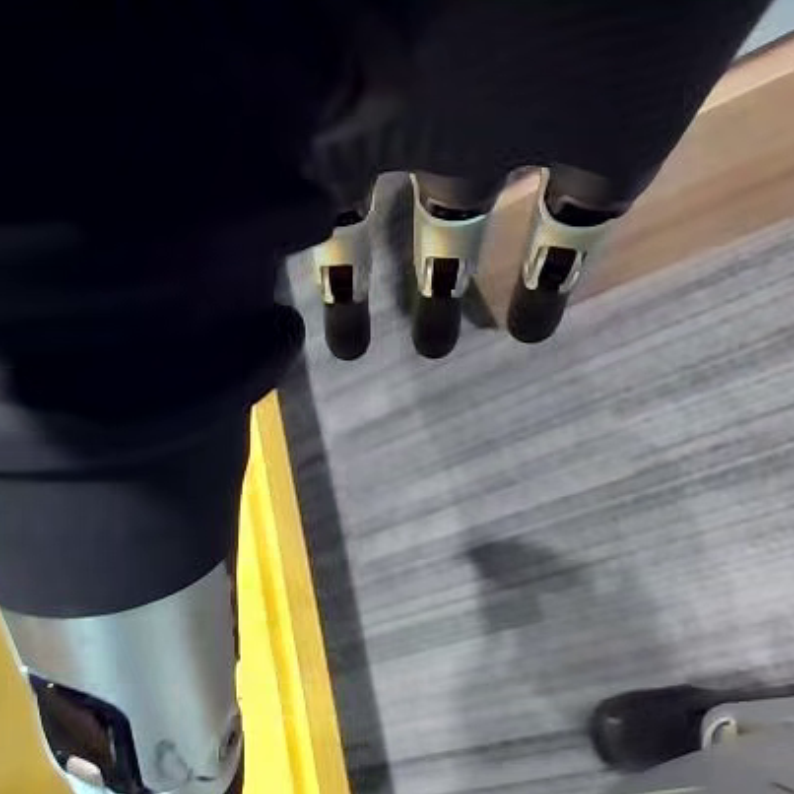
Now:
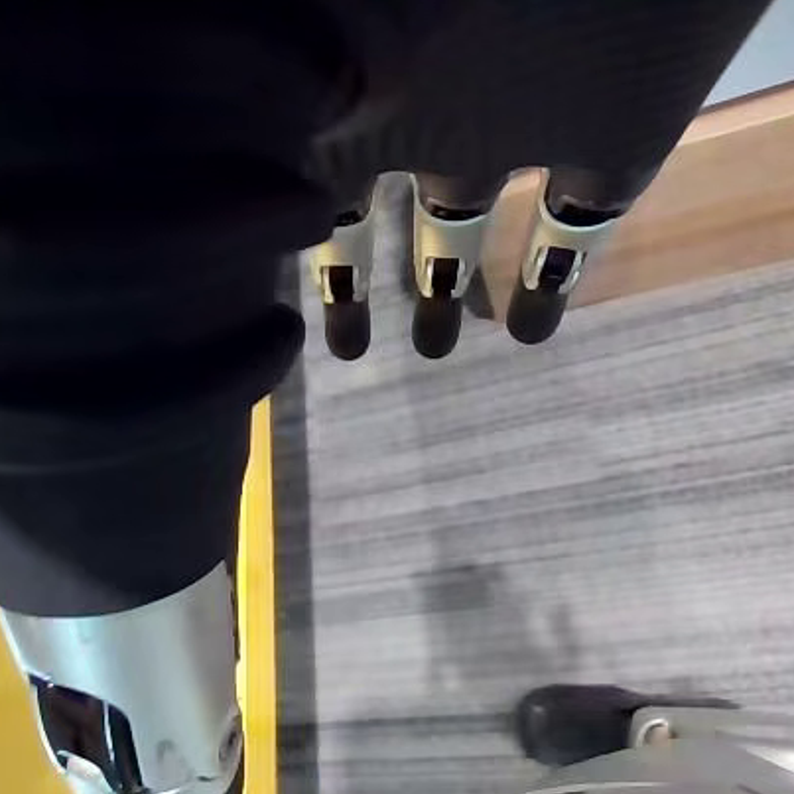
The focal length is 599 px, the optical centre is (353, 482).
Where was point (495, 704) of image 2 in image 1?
[566, 720]
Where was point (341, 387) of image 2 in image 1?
[357, 419]
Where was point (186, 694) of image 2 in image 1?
on the gripper
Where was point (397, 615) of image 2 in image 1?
[450, 643]
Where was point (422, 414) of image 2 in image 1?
[441, 435]
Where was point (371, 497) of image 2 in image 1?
[404, 526]
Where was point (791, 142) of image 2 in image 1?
[776, 105]
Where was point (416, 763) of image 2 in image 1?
[496, 791]
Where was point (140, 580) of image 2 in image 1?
on the gripper
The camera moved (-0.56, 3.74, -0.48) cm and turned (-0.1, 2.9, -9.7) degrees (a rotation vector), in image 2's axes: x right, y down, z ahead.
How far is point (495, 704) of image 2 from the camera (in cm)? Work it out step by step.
In image 1: (566, 720)
Lens distortion: small
Corrected for the turn = (566, 720) rotated by (0.1, -2.9, 9.7) degrees = (490, 745)
Disparity in y = 745 - 704 = 41 px
Pixels from centre = 745 - 482 = 263 px
Depth = (focal length * move down - pixels from centre * move ahead) / disparity = (599 * 3.74 - 263 * (-0.48)) / 41 = (2240.26 - (-126.24)) / 41 = 2366.5 / 41 = 57.7 cm
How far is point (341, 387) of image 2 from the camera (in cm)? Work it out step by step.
In image 1: (357, 419)
Lens distortion: small
Corrected for the turn = (357, 419) rotated by (0.1, -2.9, 9.7) degrees = (337, 417)
Disparity in y = 417 - 387 = 30 px
Pixels from centre = 417 - 482 = -65 px
Depth = (focal length * move down - pixels from centre * move ahead) / disparity = (599 * 3.74 - (-65) * (-0.48)) / 30 = (2240.26 - 31.2) / 30 = 2209.06 / 30 = 73.6 cm
